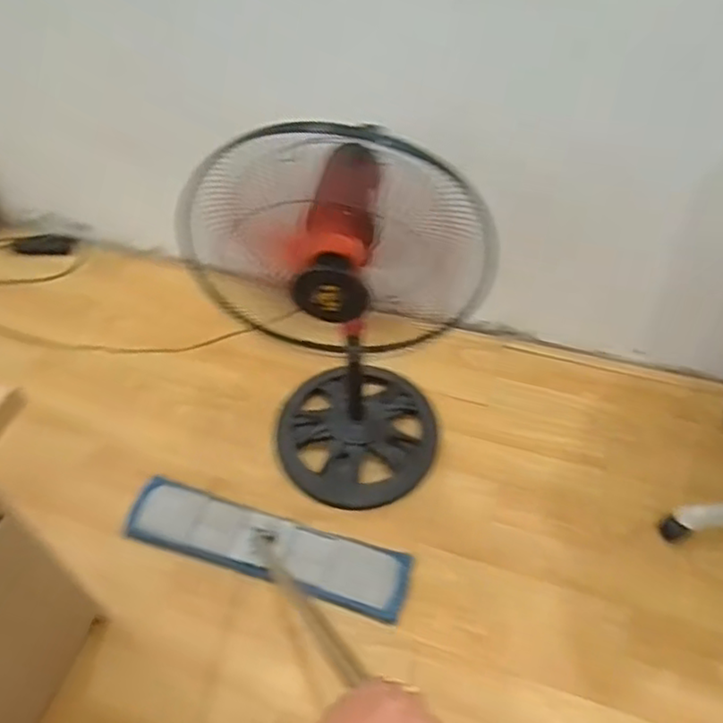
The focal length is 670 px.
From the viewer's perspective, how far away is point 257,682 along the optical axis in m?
1.233

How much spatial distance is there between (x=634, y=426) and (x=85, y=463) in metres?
1.272

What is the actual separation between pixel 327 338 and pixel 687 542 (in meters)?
0.836

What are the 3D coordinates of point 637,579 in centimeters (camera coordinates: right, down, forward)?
(54.5, 43.0, 131.3)

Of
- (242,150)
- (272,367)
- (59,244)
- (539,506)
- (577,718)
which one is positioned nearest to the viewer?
(242,150)

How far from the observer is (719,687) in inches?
47.02

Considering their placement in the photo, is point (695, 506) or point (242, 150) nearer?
point (242, 150)

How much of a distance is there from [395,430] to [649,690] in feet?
2.256

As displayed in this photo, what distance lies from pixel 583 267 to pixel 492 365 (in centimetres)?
33.4

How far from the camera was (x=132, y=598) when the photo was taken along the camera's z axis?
4.153 feet

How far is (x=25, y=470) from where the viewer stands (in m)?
1.481

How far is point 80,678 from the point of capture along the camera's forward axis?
120.2 centimetres

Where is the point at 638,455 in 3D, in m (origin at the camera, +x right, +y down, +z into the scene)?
(0.626, 0.211, 1.502)

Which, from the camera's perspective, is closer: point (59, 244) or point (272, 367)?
point (272, 367)

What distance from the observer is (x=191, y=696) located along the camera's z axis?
1.212m

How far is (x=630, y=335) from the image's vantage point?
5.391 feet

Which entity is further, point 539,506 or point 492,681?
point 539,506

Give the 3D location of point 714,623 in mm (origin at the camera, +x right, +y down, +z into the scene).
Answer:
(664, 492, 1250)

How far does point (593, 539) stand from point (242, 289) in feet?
2.982

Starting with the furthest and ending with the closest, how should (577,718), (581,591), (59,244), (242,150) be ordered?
(59,244)
(581,591)
(577,718)
(242,150)

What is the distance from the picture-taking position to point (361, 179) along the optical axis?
1.007 meters

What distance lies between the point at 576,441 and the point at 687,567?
0.346m

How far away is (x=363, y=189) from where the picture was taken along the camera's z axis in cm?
100.9
